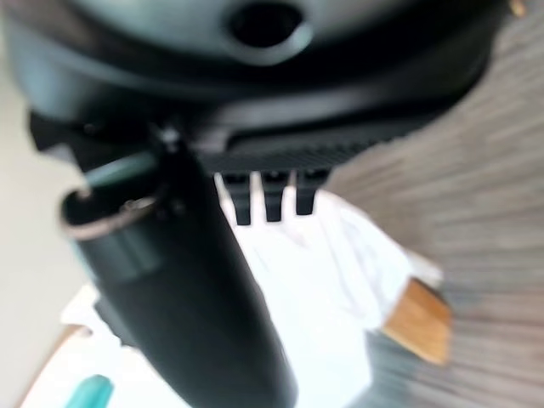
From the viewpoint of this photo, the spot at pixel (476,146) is 34.6 in away.
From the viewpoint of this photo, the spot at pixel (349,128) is 2.4 in away.
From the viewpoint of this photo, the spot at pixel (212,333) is 3.3 in away.
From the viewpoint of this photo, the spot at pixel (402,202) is 40.8 in away.
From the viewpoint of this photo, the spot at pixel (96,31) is 1.8 in away.
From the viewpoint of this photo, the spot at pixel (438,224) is 33.6 in away.
